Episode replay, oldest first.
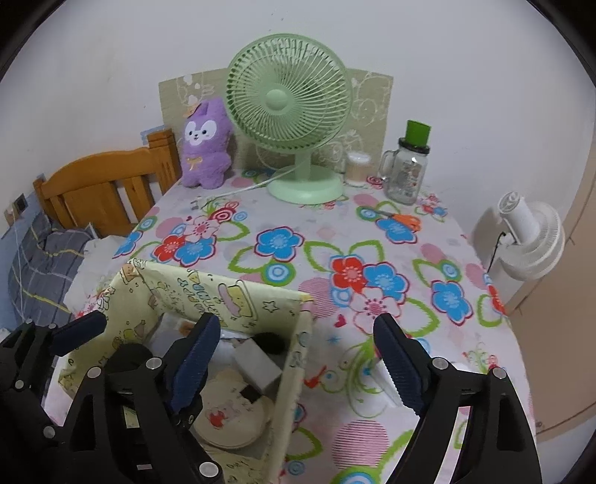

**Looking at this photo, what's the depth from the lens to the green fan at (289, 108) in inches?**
11.4 in or so.

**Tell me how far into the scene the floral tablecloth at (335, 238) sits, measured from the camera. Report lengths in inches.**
It's roughly 14.8 in from the lens.

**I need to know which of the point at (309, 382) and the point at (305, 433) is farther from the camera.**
The point at (309, 382) lies farther out.

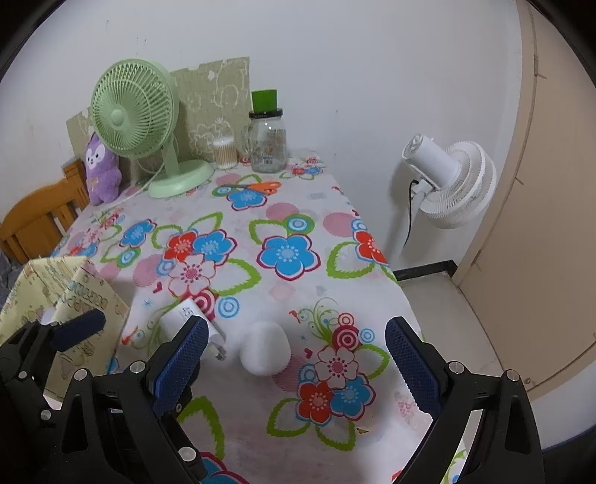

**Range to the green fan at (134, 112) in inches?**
10.3 in.

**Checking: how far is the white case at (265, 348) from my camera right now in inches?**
7.5 in.

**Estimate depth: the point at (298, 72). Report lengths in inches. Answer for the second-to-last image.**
It's about 9.8 in away.

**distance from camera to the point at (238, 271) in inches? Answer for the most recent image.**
I'd say 10.9 in.

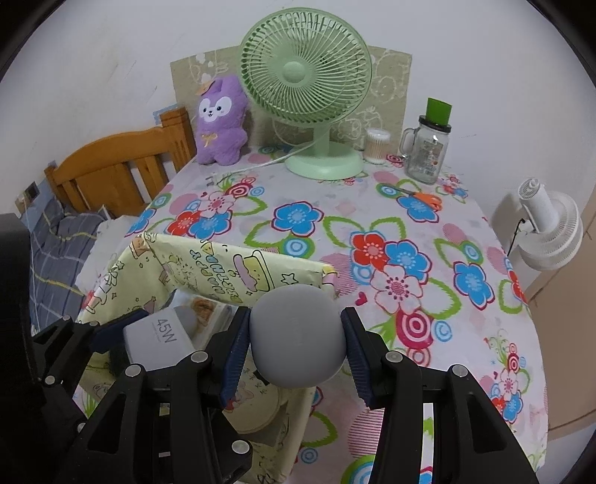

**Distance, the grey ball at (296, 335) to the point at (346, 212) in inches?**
Around 11.3 in, point to point.

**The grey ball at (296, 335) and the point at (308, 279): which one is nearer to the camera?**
The grey ball at (296, 335), I think.

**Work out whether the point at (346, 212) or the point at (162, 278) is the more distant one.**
That's the point at (346, 212).

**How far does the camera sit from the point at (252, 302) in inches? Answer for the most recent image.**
About 8.3 in.

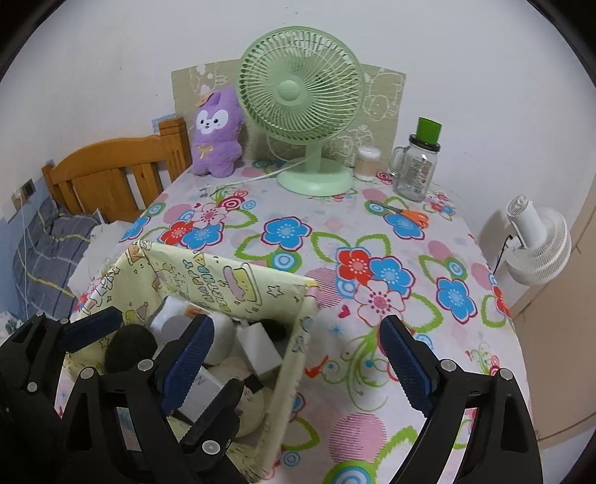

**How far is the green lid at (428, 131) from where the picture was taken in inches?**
Somewhere near 13.9 in.

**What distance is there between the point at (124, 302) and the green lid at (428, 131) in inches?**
roughly 21.9 in

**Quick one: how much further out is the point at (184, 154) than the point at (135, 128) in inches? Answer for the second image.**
I'd say 9.9 in.

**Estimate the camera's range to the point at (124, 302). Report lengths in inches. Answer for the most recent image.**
The point at (124, 302) sits about 7.3 in away.

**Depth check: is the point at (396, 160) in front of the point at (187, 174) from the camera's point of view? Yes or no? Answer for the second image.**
No

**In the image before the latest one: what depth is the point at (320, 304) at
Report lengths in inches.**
It's roughly 4.3 in from the lens.

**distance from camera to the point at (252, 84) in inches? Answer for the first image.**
Roughly 10.9 in from the viewpoint.

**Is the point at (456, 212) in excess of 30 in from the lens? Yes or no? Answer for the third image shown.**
No

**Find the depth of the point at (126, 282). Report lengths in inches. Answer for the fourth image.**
Its depth is about 7.4 in.

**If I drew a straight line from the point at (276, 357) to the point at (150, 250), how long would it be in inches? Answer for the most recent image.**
My estimate is 6.4 in.

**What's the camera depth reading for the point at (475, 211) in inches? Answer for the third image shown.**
14.4 in from the camera.

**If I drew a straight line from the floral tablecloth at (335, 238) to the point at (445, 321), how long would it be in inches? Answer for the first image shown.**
~8.5 in

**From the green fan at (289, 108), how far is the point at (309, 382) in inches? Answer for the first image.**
The distance is about 14.1 in.

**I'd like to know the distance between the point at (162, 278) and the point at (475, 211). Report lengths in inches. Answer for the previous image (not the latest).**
It's about 21.8 in.

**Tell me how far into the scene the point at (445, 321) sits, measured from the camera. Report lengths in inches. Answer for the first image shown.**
10.1 in or so.

